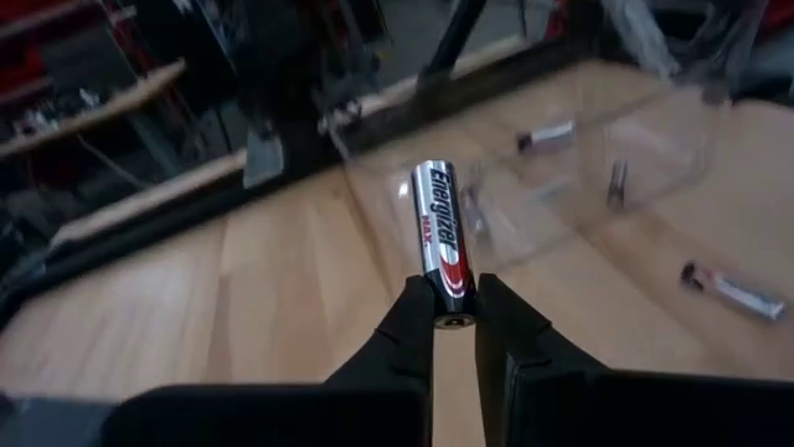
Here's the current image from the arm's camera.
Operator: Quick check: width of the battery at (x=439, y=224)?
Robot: 0.5 inches
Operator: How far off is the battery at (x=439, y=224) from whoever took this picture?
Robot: 4.3 inches
